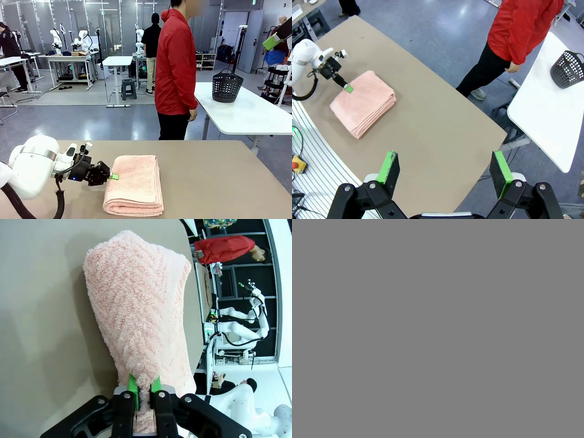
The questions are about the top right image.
**Relative to the camera, is pixel (569, 181) farther off than the towel at pixel (362, 102)? (Y/N)**
Y

**Estimate the camera's range to pixel (311, 116). Report lengths in meters.**
0.63

**What depth does the camera see pixel (475, 10) at in meters?**
2.42

**From this vantage point, how far off is pixel (452, 28) in meters?**
2.13

**What is the depth value of pixel (575, 128) in meters?**
0.87

**Less than 0.6 m from the camera: is that where pixel (541, 124) is? (Y/N)**
N

**So how far away from us is pixel (449, 30) in this picture in meters?**
2.11

**For the log: distance between pixel (311, 116) and the towel at pixel (362, 102) in meters?**
0.30

